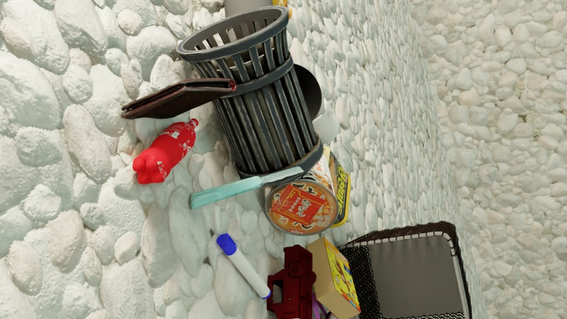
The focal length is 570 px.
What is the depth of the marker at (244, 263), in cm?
85.1
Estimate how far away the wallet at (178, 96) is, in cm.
71.3
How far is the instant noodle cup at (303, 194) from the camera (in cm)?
99.9
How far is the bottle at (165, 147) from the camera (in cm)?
72.3
